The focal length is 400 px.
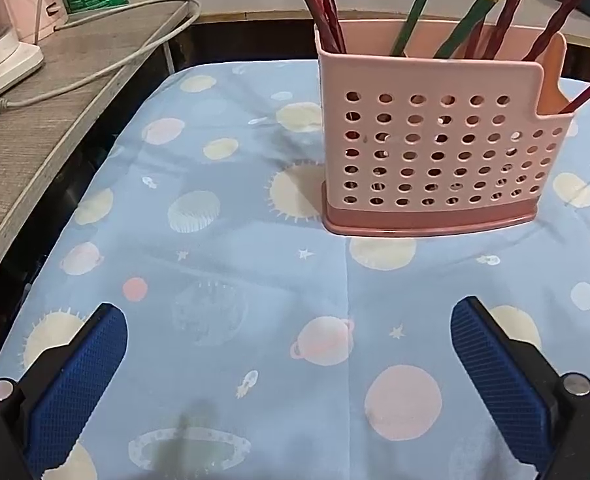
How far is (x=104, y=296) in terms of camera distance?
0.929ft

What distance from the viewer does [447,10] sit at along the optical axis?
52.2cm

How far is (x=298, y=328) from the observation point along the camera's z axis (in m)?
0.263

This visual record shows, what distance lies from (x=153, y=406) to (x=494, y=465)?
8.36 inches

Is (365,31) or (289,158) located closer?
(365,31)

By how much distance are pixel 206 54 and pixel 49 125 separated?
42.4 cm

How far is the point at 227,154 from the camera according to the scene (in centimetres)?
37.8

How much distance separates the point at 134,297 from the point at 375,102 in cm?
21.7

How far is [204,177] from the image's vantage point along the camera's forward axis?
0.359 metres

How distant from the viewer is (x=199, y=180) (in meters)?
0.357

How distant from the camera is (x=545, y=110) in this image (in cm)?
25.1

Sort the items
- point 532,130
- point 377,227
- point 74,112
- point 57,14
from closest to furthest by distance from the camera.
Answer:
point 532,130, point 377,227, point 74,112, point 57,14

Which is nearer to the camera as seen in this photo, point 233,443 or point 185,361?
point 233,443

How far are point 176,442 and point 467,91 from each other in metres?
0.271

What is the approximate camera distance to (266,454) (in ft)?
0.698

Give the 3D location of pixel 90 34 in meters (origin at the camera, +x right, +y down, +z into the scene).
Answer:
(-0.303, -0.293, 0.477)

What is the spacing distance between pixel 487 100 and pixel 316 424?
0.217 metres

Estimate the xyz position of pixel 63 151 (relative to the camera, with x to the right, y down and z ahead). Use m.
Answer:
(-0.209, -0.074, 0.311)

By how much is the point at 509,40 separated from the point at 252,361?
0.287 m

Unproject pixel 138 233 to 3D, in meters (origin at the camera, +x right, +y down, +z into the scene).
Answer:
(-0.131, -0.003, 0.321)

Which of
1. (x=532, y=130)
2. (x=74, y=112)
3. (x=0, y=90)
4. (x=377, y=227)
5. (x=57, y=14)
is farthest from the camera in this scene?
(x=57, y=14)

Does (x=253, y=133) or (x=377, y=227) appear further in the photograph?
(x=253, y=133)

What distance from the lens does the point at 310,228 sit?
1.032 ft
